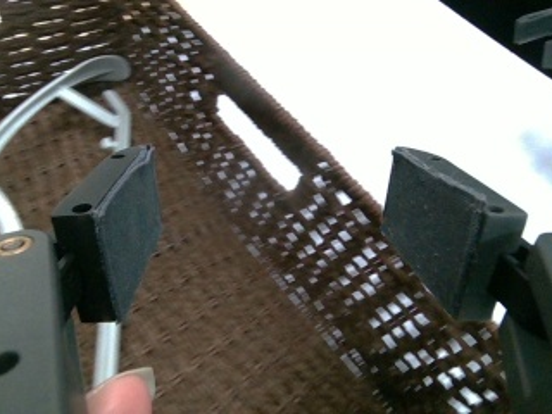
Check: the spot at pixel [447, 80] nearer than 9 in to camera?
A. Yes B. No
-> B. No
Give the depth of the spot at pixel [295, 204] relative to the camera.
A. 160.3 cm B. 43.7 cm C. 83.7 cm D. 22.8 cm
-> D. 22.8 cm
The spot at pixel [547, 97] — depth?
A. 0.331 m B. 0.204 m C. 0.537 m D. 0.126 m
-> C. 0.537 m
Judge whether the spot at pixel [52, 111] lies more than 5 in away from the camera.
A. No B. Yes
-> B. Yes
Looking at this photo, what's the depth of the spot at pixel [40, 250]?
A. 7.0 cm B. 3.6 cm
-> A. 7.0 cm
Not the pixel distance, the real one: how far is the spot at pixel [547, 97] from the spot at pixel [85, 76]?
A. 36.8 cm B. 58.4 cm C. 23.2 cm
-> B. 58.4 cm
